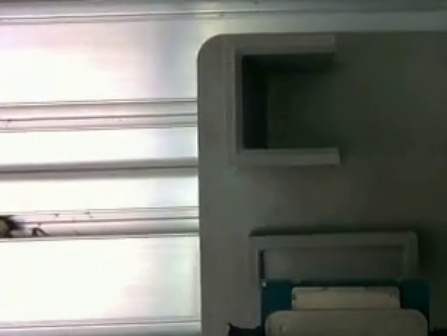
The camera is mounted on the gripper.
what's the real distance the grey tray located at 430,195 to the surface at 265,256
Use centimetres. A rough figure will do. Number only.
6
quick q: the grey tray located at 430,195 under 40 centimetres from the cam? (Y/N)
Y
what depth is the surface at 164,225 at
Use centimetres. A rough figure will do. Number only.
22
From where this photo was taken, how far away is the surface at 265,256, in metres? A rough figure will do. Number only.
0.20
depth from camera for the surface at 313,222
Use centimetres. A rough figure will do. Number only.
20
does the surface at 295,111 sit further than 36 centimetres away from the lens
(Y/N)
N
